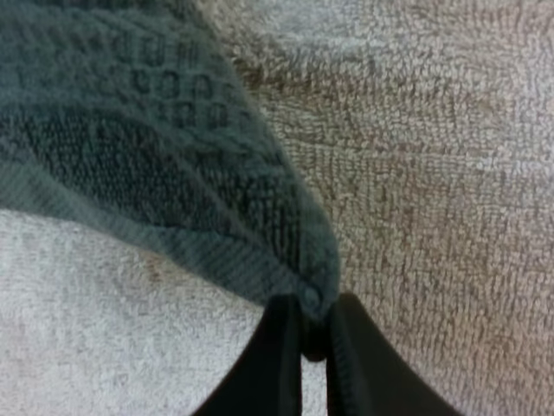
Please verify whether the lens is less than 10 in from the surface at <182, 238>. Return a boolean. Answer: true
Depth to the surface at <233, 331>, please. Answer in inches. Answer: 7.2
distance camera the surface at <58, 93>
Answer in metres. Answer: 0.142
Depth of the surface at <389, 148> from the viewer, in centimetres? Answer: 16.4
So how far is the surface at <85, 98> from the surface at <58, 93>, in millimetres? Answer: 8
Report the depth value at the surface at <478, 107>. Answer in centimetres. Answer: 16.1
